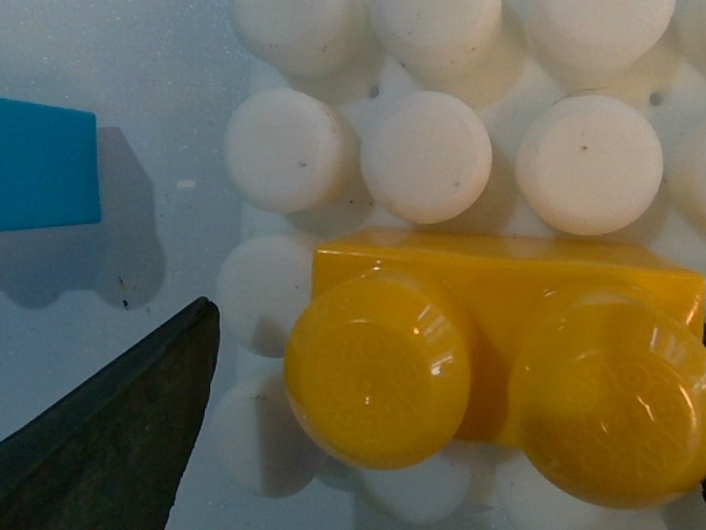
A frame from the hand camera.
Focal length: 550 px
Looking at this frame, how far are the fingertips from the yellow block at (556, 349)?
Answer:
The distance separating the yellow block at (556, 349) from the fingertips is 3.6 cm.
